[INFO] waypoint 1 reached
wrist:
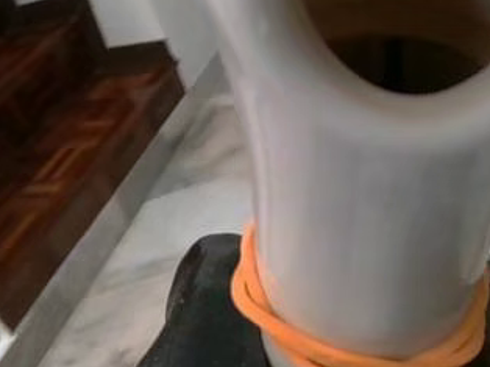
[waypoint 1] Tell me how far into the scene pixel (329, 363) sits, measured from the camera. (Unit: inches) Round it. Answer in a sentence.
Measured from the camera, pixel (329, 363) is 2 inches away.
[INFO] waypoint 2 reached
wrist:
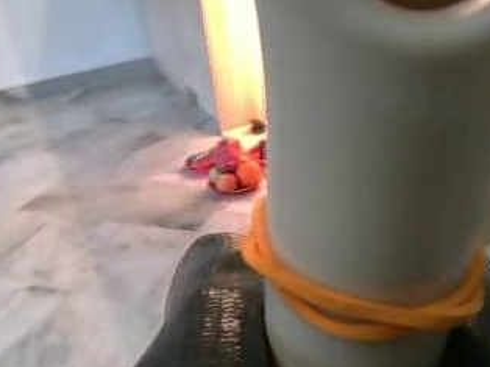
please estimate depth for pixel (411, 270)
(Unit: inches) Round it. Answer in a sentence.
The camera sees pixel (411, 270) at a depth of 2 inches.
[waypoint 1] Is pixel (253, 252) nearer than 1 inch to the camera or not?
No
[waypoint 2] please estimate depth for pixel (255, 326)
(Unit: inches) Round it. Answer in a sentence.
The picture puts pixel (255, 326) at a depth of 3 inches.
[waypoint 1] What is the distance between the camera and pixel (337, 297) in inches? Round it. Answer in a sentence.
Pixel (337, 297) is at a depth of 2 inches.
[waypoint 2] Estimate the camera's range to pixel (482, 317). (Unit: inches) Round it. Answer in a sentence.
In camera coordinates, pixel (482, 317) has a depth of 3 inches.
